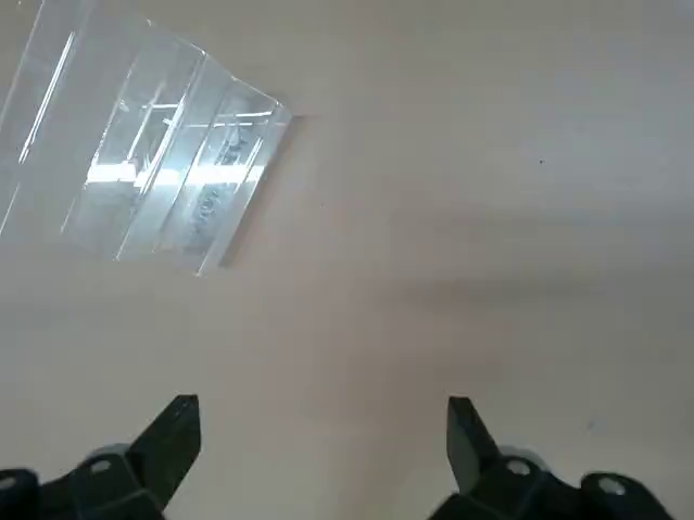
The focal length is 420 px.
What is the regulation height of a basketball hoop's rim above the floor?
10 feet (about 3.05 m)
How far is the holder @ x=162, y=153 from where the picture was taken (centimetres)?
51.1cm
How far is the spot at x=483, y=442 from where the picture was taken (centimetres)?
11.1cm
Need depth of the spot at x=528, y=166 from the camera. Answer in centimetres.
56.5cm
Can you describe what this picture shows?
A clear, ridged plastic object lies on a pale, glossy surface, with two black gripper fingers reaching in from the bottom edge.
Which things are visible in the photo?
A transparent plastic object, a pale surface and two black gripper fingers.
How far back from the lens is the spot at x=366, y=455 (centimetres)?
63.3cm
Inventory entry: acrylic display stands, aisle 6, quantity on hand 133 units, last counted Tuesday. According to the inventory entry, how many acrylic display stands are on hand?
133 units
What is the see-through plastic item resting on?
A pale, shiny surface
